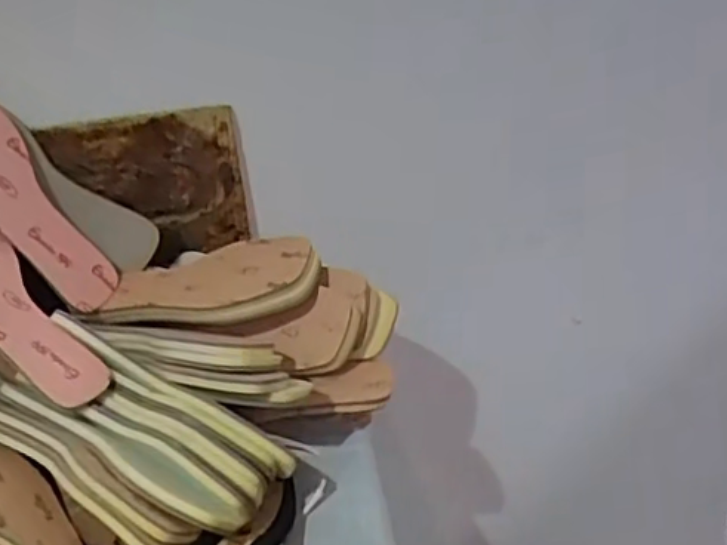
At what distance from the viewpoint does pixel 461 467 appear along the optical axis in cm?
113.4

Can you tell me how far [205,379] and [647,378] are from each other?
0.661 metres

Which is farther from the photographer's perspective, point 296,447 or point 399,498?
point 399,498

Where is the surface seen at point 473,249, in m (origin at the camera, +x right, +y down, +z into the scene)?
(0.115, -0.024, 0.864)

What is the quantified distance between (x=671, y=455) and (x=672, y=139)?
0.551m

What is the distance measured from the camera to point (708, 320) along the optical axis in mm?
1034

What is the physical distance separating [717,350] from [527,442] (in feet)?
0.900

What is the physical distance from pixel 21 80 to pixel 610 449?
878 millimetres

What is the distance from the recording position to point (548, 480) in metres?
1.162

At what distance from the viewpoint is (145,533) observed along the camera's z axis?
0.553 meters

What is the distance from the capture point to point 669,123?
2.512 ft

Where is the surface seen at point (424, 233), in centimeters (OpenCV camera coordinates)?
(6.1, -3.9, 83.0)

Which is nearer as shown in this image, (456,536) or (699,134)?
(699,134)

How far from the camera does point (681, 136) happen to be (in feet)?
2.590

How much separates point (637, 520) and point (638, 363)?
30.1 cm

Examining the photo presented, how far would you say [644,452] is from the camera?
1153mm

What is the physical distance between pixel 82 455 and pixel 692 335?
2.522 ft

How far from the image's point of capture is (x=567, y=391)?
1.072 meters

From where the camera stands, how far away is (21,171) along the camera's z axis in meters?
0.712

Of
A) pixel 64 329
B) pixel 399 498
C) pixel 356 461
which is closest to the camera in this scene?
pixel 64 329

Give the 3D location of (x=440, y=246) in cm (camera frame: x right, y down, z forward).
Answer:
(8.0, -2.6, 85.3)

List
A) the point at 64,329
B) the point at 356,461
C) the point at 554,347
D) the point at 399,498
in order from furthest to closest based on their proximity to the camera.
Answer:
the point at 399,498, the point at 554,347, the point at 356,461, the point at 64,329

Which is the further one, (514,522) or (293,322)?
(514,522)
